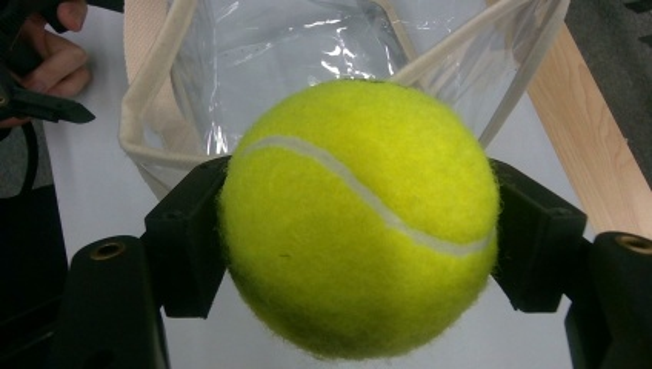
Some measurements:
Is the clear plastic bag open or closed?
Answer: The clear bag appears to be open at the top.
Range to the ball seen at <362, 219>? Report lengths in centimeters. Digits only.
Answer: 6.3
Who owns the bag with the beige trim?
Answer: The photo can't tell me that.
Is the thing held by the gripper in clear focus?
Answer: Yes, it looks sharp enough to see its fuzzy surface.
